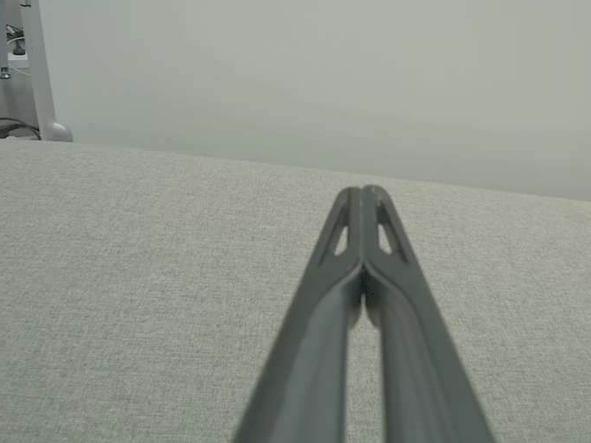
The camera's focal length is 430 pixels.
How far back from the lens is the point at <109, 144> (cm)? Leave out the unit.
73.3
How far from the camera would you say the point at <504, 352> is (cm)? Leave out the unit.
27.2
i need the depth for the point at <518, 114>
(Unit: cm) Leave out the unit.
61.7
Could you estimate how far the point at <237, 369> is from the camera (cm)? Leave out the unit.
25.3
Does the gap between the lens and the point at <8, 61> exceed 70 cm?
yes
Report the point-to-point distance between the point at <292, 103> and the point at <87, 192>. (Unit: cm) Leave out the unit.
35.9
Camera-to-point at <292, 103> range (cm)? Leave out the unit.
65.1
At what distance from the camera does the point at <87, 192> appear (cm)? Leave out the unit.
37.7
